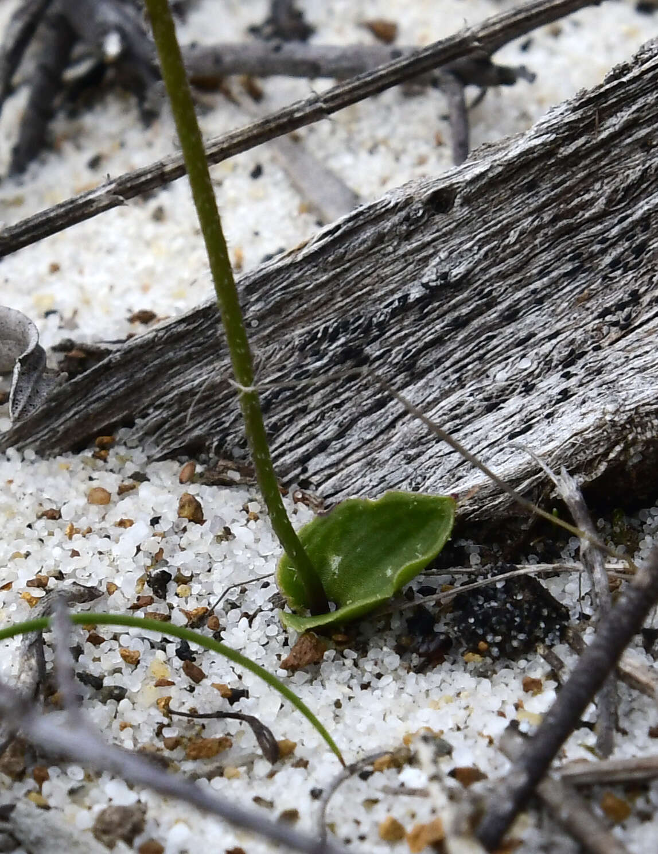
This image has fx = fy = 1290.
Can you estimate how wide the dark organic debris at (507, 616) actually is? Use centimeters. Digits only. 1.3
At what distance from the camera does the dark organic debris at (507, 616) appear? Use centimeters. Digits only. 14.5
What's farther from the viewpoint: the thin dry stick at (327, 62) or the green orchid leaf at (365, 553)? thin dry stick
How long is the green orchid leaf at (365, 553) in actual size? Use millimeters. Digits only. 24
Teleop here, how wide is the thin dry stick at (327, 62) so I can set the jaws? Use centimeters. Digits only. 0.6
